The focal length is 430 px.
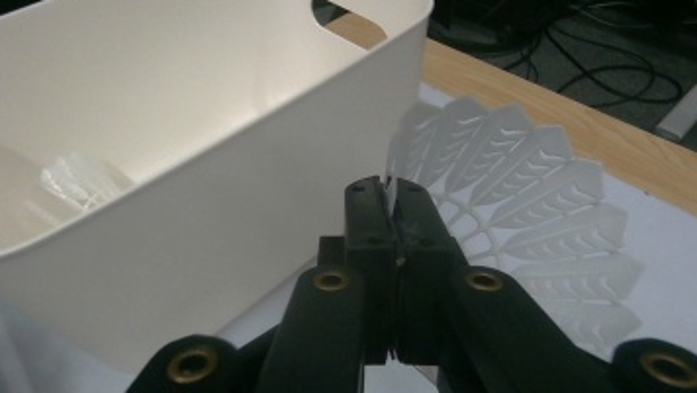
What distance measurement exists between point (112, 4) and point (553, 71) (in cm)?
147.6

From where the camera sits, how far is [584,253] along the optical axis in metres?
0.15

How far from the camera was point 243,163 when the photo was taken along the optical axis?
0.18m

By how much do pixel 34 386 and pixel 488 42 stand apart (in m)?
1.63

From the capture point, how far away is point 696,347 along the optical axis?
250 mm

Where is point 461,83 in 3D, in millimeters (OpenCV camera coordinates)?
(120, -122, 456)

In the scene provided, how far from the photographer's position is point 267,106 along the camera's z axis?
0.40 m

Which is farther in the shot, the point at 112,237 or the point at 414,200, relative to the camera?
the point at 112,237

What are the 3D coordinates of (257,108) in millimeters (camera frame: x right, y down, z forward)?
(-85, -82, 395)

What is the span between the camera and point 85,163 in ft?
0.95

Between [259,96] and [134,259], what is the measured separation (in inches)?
9.84

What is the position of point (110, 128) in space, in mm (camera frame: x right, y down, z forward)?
(-181, -52, 318)

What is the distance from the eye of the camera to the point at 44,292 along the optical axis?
154mm

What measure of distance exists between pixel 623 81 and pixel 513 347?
1.64 m

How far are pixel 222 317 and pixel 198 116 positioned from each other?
0.19 m

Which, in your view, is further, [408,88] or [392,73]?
[408,88]

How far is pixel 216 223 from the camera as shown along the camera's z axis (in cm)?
19.6

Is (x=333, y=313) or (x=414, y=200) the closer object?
(x=333, y=313)

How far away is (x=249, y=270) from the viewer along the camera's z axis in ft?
0.79

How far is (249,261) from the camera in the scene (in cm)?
23.5

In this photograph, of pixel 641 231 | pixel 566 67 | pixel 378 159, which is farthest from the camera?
pixel 566 67

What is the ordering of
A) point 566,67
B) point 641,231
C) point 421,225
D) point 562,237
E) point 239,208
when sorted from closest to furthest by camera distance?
point 421,225
point 562,237
point 239,208
point 641,231
point 566,67

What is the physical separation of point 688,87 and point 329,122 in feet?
5.25
